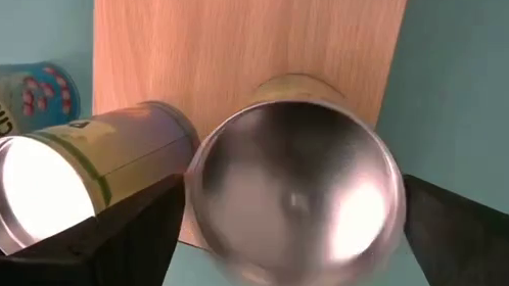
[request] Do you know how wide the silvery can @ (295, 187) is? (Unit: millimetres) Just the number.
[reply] 66
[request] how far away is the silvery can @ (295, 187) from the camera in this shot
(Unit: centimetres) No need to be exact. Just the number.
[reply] 12
